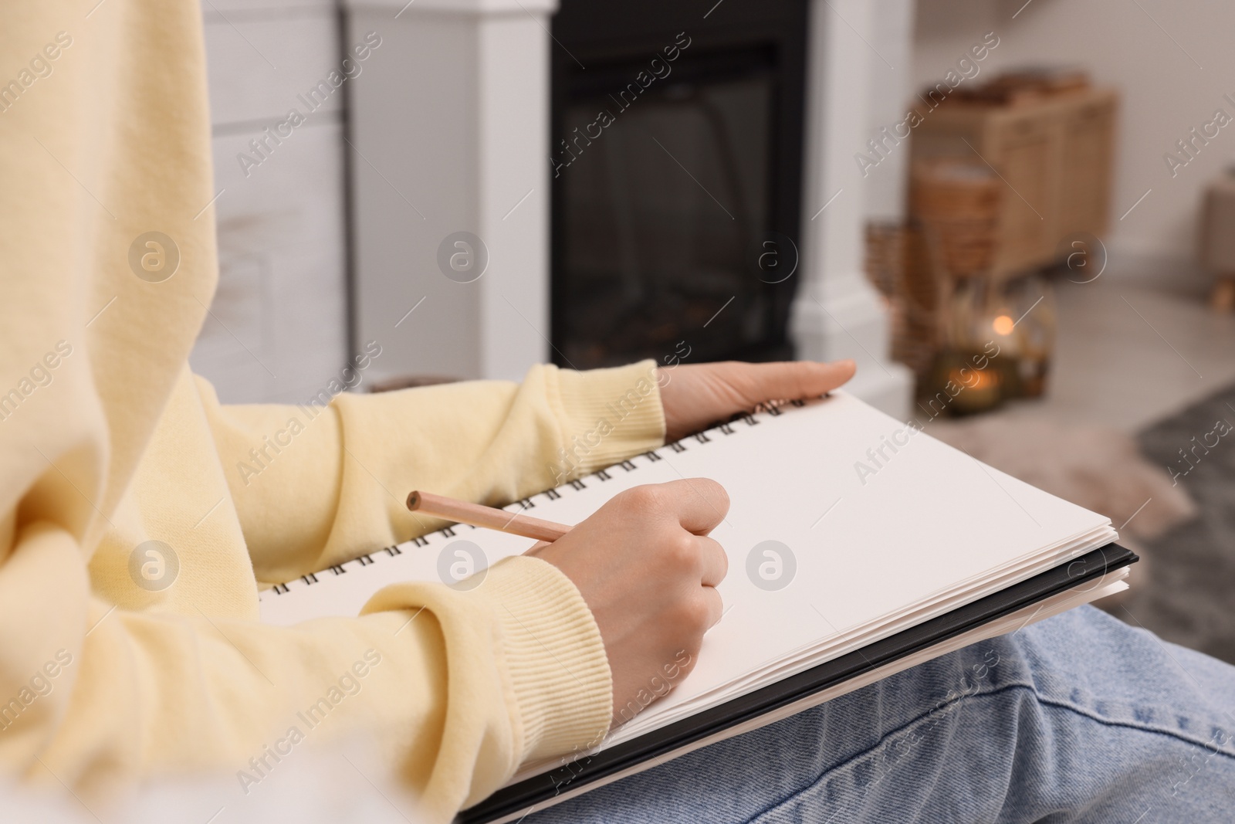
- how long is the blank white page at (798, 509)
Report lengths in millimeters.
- About 343 mm.
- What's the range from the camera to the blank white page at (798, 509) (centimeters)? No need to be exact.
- About 75 cm.
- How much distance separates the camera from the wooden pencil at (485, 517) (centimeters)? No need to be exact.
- About 71 cm.
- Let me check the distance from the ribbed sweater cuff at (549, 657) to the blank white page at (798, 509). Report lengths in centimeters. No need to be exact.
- About 16 cm.
